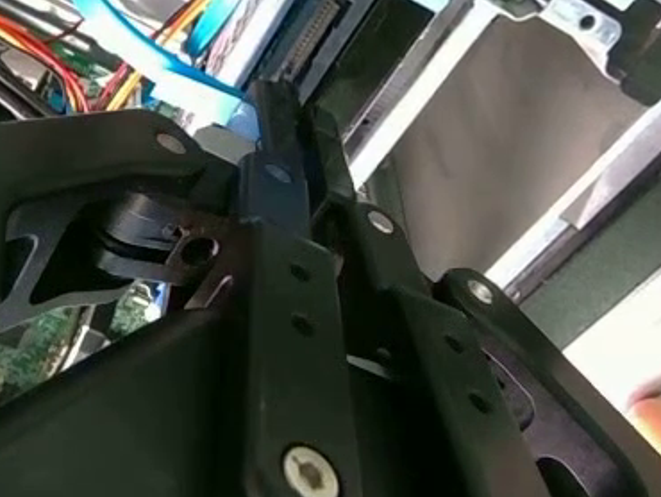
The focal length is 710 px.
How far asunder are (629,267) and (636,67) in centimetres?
4.8

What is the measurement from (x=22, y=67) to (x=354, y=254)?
0.211 metres

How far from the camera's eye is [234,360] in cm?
8.0

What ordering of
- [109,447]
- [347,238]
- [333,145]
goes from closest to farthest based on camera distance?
[109,447], [347,238], [333,145]

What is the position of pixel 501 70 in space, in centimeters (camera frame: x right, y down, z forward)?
(6.2, -6.6, 26.6)

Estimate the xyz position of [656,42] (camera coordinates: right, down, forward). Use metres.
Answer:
(0.062, -0.040, 0.142)

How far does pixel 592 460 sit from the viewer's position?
0.103 meters

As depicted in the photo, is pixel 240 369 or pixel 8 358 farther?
pixel 8 358

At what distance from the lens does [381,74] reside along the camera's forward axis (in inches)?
6.33

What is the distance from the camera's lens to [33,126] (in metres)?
0.096

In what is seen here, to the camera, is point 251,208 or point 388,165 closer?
point 251,208

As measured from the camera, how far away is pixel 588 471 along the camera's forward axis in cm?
10.3

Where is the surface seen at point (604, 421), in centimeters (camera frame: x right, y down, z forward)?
(3.7, 2.3, 10.5)

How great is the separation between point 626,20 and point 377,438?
106 millimetres

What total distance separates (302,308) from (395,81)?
9.0cm

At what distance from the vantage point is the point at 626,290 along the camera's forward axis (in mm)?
175

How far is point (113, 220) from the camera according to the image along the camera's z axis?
0.107 meters

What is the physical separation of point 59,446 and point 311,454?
0.023 m

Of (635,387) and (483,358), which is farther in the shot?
(635,387)

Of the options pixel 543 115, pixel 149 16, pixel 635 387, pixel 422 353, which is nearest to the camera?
pixel 422 353

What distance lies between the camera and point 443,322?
101 millimetres

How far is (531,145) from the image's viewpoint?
0.228m
